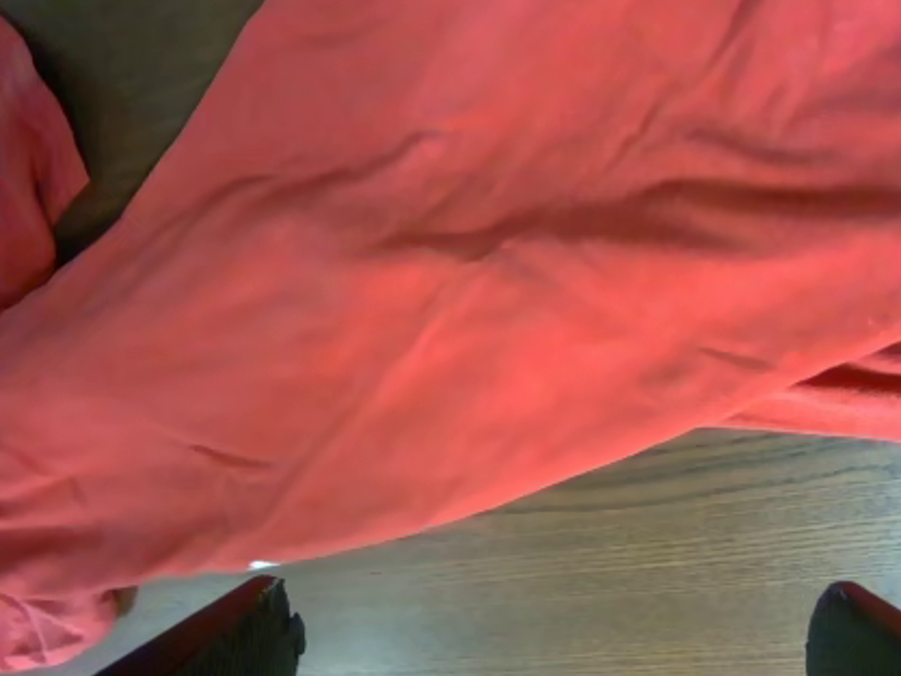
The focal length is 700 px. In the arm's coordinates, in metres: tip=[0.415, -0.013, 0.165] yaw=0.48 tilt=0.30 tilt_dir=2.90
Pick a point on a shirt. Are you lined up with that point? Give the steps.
Shirt: at (580, 253)
Spot straight below the gripper: (659, 349)
Error right in the picture ≈ -0.031 m
Error up in the picture ≈ 0.034 m
Picture right, in the arm's axes = (cos(yaw), sin(yaw)) = (cos(0.48), sin(0.48)) = (0.887, 0.462)
Picture up, in the arm's axes = (-sin(yaw), cos(yaw)) = (-0.462, 0.887)
Move = error right * picture right + error up * picture up = -0.031 * (0.887, 0.462) + 0.034 * (-0.462, 0.887) = (-0.043, 0.016) m
Target = tip + move = (0.415, -0.013) + (-0.043, 0.016) = (0.372, 0.003) m
Distance to move = sqrt((-0.043)^2 + 0.016^2) = 0.046 m
Lined up (within 0.02 m)? 0.046 >= 0.02, so no
